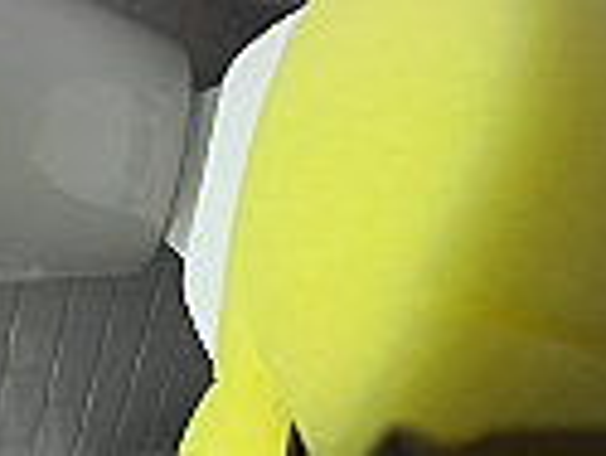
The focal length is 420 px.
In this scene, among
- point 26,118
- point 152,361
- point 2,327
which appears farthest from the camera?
point 152,361

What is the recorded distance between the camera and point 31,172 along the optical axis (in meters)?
0.45

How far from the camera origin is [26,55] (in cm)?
42.7

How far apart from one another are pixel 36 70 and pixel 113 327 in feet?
1.73

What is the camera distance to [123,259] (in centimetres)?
58.8

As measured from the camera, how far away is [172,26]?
68.3 centimetres

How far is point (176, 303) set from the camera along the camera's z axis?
87.1cm

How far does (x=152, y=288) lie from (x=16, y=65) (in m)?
0.50

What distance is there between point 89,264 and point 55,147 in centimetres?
17.3

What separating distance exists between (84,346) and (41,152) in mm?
467

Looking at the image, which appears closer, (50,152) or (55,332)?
(50,152)

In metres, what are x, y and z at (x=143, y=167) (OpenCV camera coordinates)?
(-0.210, -0.080, 0.540)

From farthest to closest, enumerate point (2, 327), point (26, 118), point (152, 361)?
point (152, 361), point (2, 327), point (26, 118)

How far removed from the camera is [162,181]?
1.842ft

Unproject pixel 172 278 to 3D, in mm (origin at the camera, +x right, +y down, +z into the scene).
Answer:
(-269, 105, 847)

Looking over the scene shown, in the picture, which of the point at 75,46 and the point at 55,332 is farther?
the point at 55,332

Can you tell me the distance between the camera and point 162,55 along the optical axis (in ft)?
1.79

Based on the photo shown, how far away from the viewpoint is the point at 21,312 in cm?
68.9

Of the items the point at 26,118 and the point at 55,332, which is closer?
the point at 26,118

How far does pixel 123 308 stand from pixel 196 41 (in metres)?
0.51

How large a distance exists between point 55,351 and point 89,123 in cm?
48.7

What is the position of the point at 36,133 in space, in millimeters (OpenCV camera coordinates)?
(-297, -106, 447)

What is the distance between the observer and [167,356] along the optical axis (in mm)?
899
